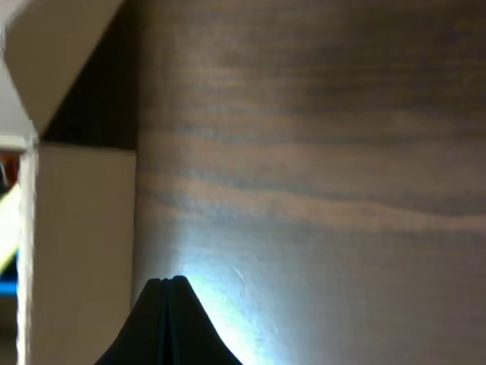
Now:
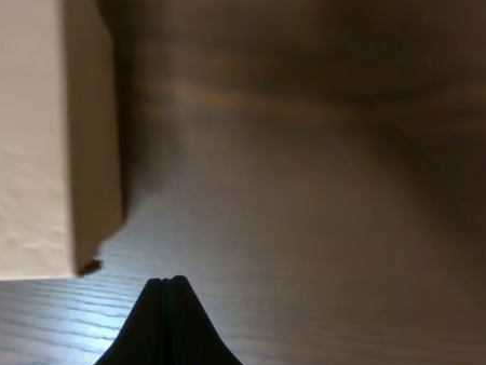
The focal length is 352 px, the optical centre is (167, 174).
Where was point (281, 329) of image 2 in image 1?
out of view
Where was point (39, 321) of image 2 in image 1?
out of view
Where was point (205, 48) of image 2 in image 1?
[220, 142]
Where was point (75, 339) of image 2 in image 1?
out of view
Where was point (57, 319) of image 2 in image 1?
out of view
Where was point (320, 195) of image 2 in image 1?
[369, 325]
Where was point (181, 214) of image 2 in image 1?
hidden
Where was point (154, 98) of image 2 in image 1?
[165, 201]
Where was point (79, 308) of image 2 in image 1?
out of view
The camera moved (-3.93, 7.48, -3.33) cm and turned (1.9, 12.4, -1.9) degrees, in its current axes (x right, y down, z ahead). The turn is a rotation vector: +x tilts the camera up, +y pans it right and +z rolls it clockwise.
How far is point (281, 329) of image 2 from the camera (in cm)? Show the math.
Match in image 1: out of view, so can't triangulate
Estimated depth ≈ 23.5 cm
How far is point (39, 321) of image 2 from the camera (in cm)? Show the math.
Match in image 1: out of view, so can't triangulate
Estimated depth ≈ 24.8 cm
